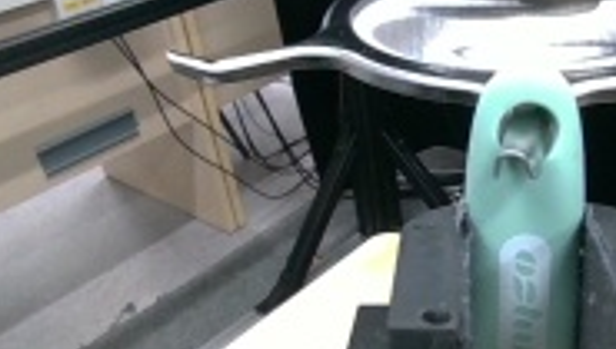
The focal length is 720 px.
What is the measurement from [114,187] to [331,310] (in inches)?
64.15

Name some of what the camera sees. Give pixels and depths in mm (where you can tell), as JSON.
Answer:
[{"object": "spatula handle", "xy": [521, 327], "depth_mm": 111}, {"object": "top disc", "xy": [544, 18]}]

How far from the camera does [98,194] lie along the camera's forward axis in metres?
2.167

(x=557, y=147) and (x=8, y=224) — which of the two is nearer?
(x=557, y=147)

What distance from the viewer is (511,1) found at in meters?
0.124

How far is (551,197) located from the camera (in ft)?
0.332

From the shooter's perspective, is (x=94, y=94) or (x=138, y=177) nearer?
(x=94, y=94)

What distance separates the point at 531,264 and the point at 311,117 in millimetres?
1636

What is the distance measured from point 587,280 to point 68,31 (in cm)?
118.0

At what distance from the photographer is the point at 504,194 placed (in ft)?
0.339

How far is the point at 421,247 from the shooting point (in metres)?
0.098

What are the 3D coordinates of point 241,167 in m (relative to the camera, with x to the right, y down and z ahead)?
(-0.181, -0.016, 2.178)

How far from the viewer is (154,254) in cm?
186.4

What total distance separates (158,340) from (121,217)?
0.544 metres

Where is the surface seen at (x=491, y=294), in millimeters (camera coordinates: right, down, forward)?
(29, 19, 112)

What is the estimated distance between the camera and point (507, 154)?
0.099 metres

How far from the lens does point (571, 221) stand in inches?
4.10
